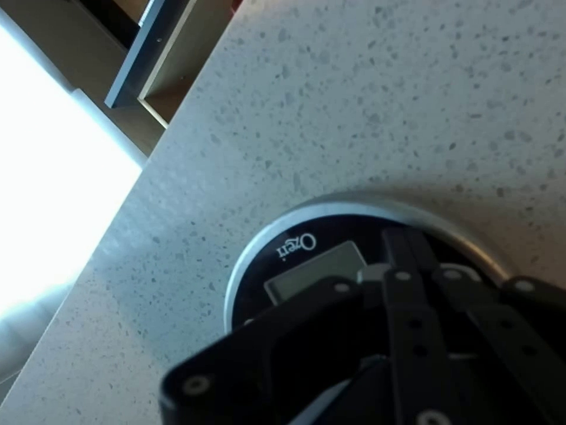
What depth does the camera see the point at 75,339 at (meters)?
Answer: 0.326 meters
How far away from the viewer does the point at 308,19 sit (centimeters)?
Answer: 18.1 centimeters
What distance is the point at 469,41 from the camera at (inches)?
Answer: 6.2 inches
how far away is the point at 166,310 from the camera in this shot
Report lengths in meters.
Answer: 0.275 meters
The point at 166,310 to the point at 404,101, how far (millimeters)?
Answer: 190 millimeters
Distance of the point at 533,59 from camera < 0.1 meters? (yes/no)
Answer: no
